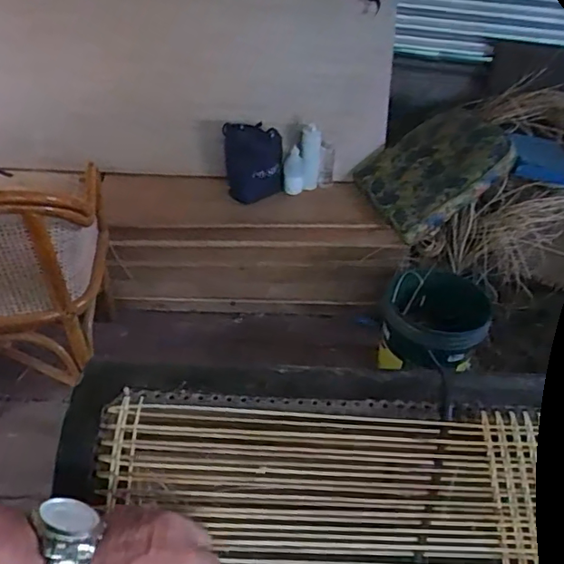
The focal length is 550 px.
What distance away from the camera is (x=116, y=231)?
1735mm

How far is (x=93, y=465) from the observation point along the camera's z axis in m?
0.45

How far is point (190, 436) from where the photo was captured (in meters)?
0.46

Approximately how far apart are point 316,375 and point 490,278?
1.36m

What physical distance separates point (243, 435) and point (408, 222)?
1298mm

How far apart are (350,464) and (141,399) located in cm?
18.7

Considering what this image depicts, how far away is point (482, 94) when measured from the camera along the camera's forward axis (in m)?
1.93

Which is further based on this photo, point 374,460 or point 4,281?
point 4,281

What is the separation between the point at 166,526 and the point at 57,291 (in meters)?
1.00

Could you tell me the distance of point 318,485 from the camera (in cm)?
45.2

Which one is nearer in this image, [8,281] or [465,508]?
[465,508]

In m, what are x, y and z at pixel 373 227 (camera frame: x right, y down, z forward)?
(0.292, -0.176, 1.751)

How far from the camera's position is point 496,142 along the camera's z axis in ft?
5.26

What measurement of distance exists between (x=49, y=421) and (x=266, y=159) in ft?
3.45

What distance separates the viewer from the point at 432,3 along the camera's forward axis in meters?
1.87

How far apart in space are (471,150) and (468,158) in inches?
3.01

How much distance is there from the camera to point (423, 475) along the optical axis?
18.17 inches

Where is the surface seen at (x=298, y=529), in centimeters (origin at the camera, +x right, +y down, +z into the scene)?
(1.4, 19.9, 44.0)

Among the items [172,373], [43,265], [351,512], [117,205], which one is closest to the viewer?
[351,512]

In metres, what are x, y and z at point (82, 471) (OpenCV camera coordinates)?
(-0.162, 0.153, 0.442)

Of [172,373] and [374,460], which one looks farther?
[172,373]

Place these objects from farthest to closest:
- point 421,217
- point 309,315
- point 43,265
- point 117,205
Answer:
point 117,205 > point 309,315 > point 421,217 > point 43,265

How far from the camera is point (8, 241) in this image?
1.12 m
